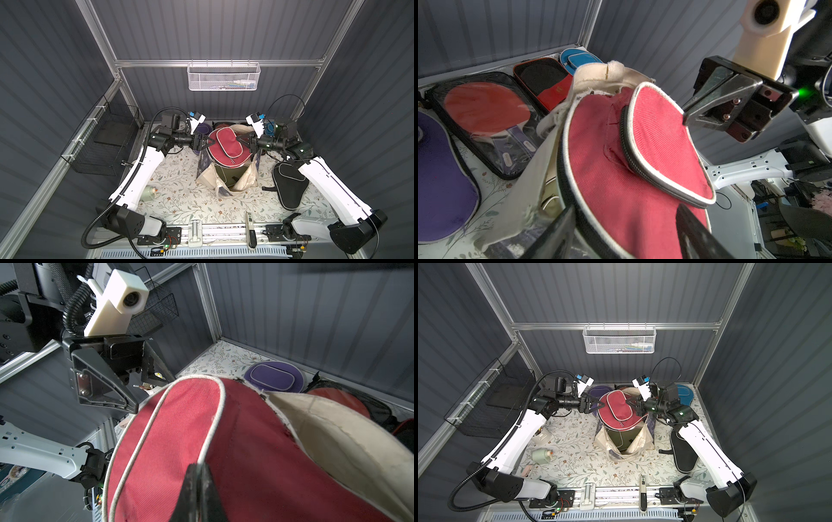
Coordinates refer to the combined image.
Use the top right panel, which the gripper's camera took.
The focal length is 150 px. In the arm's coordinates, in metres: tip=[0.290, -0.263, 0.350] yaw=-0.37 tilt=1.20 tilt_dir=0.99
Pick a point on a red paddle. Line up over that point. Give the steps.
Red paddle: pixel (485, 107)
Spot straight below the gripper: (554, 240)
Gap right in the image ≈ -0.234 m
Gap up in the image ≈ 0.244 m
Image right, in the arm's axes = (cos(yaw), sin(yaw)) = (cos(-0.37), sin(-0.37)) = (0.932, -0.362)
Image up, in the arm's axes = (-sin(yaw), cos(yaw)) = (0.362, 0.932)
Move = gap right * image right + gap up * image up = -0.234 * (0.932, -0.362) + 0.244 * (0.362, 0.932) = (-0.130, 0.312) m
New position = tip + move = (0.290, -0.263) + (-0.130, 0.312) = (0.160, 0.049) m
Length of the move = sqrt((-0.130)^2 + 0.312^2) = 0.338 m
Lined up before the move (within 0.02 m)? 0.338 >= 0.02, so no
